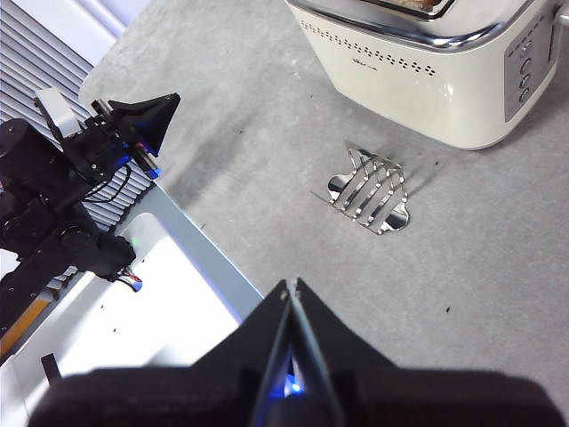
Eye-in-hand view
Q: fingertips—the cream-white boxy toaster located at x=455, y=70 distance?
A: 276 millimetres.
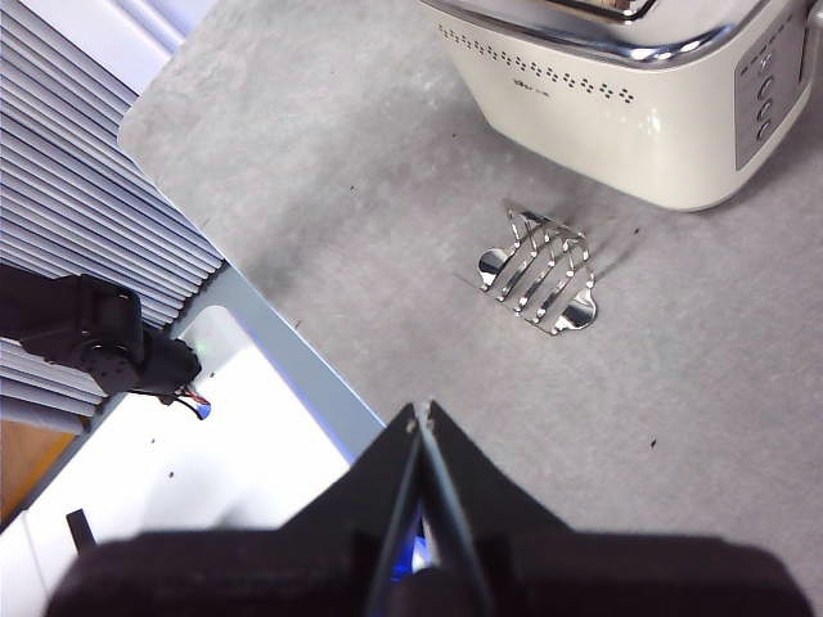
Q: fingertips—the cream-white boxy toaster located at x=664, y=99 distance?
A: 280 millimetres.
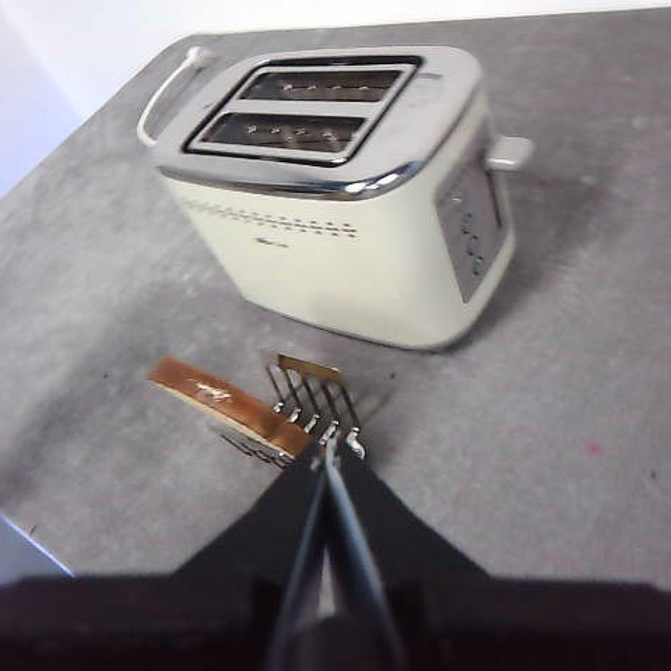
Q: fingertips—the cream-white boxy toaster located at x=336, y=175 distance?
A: 291 millimetres.
